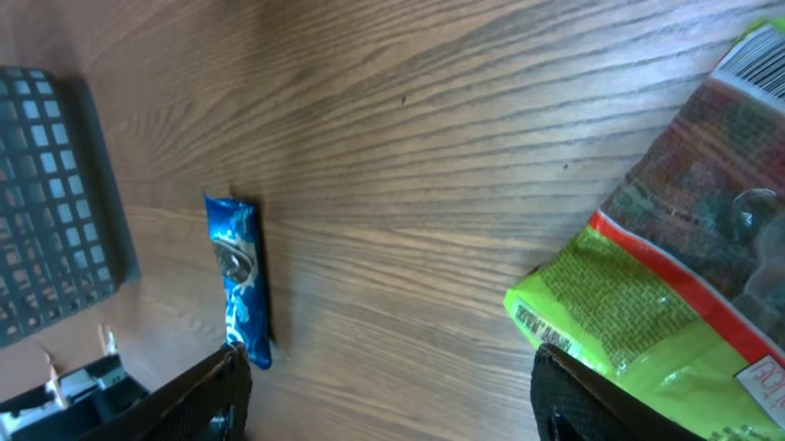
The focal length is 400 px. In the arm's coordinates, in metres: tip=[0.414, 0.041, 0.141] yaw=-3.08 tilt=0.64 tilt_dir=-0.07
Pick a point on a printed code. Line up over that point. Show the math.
Printed code: pixel (546, 331)
Spot straight below the gripper: (560, 208)
Error right in the image ≈ 0.009 m (measured in the arm's xy plane; from this camera angle, the point appears left of the landing spot)
Error up in the image ≈ -0.057 m
Image right, in the arm's axes = (cos(yaw), sin(yaw)) = (cos(-3.08), sin(-3.08)) = (-0.998, -0.062)
Image up, in the arm's axes = (-sin(yaw), cos(yaw)) = (0.062, -0.998)
Move = error right × image right + error up × image up = 0.009 × (-0.998, -0.062) + (-0.057) × (0.062, -0.998) = (-0.013, 0.056) m
New position = tip + move = (0.414, 0.041) + (-0.013, 0.056) = (0.401, 0.097) m
Distance to move = √((-0.013)² + 0.056²) = 0.057 m
Lined up before moving (within 0.02 m)? 0.057 ≥ 0.02, so no
